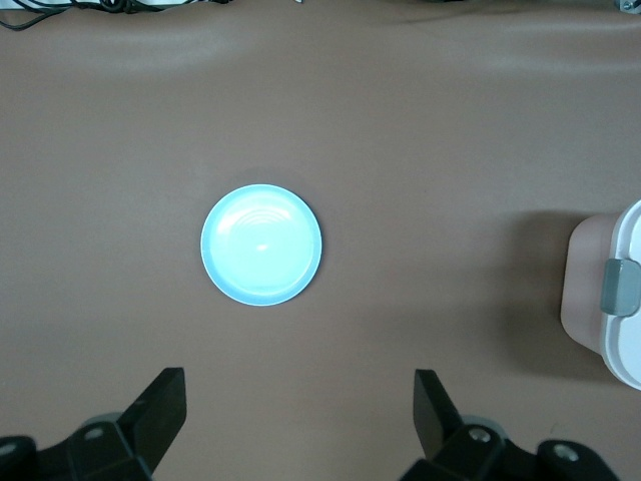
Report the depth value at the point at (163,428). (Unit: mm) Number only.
132
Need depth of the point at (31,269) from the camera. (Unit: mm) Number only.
623
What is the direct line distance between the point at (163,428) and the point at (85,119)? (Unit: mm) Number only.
638
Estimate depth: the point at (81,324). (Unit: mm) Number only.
622
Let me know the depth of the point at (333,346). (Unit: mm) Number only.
609
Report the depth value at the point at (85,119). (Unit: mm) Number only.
613
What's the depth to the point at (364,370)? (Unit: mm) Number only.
608
